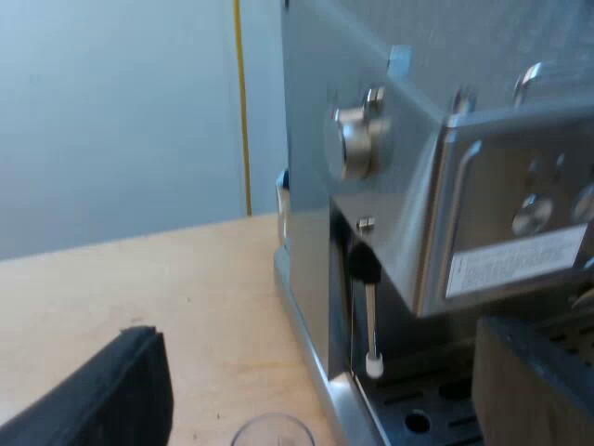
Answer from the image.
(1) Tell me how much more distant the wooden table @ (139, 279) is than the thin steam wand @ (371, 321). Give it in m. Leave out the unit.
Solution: 0.230
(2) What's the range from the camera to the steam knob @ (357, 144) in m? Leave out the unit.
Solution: 0.285
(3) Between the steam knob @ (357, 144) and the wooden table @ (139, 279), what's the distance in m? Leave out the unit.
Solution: 0.408
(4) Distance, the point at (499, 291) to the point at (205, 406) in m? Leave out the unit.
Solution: 0.312
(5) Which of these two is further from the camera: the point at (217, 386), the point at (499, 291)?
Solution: point at (217, 386)
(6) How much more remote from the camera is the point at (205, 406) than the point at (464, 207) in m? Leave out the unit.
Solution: 0.262
